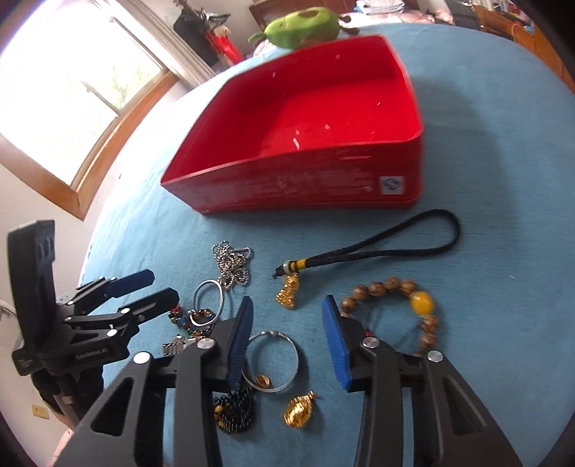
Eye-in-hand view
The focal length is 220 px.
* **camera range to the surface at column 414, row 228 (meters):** 0.143
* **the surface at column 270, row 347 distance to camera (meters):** 0.158
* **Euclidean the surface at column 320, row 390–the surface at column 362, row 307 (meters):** 0.066
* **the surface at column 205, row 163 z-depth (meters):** 0.264
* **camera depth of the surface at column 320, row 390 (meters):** 0.129
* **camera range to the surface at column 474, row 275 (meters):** 0.110
